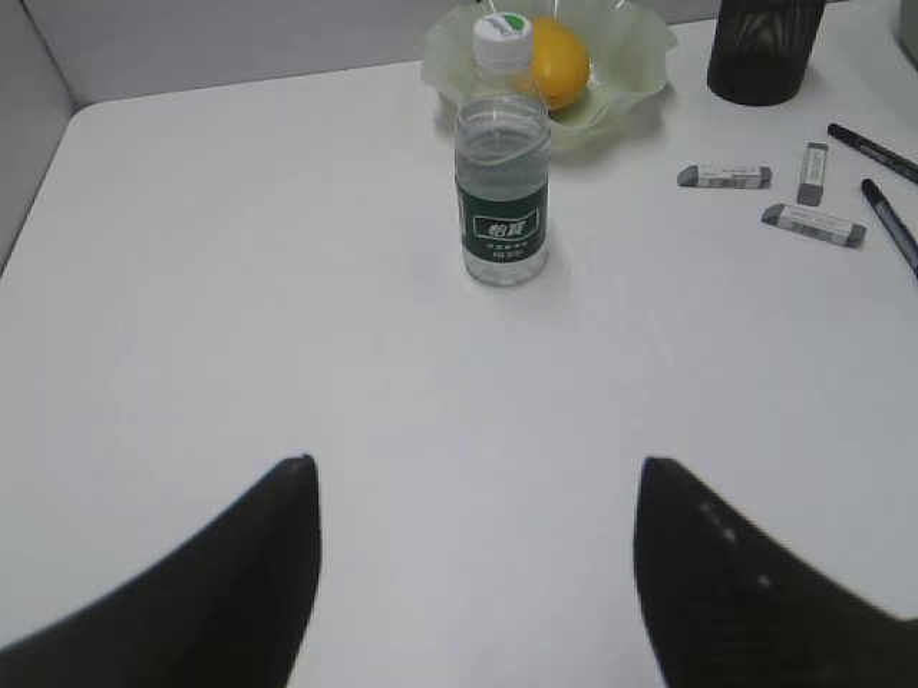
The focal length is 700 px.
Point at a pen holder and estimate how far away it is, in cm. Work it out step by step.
Location: (763, 39)
Edge pixels: (714, 38), (808, 57)
Apparent size = sqrt((808 - 714)**2 + (57 - 38)**2) = 96 px
Physical size ~ 7.6 cm
Distance from the camera = focal length * physical size / apparent size = 700 * 7.6 / 96 = 55.4 cm
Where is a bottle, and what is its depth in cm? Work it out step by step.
Location: (502, 121)
Edge pixels: (455, 149), (548, 149)
Apparent size = 548 - 455 = 93 px
Physical size ~ 5.5 cm
Distance from the camera = focal length * physical size / apparent size = 700 * 5.5 / 93 = 41.4 cm
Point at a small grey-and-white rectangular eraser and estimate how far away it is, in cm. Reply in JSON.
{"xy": [818, 151], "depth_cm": 53.9}
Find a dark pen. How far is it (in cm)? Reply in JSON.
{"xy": [878, 201], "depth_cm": 50.1}
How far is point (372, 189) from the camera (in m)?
0.565
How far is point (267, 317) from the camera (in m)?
0.480
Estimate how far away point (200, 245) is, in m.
0.534
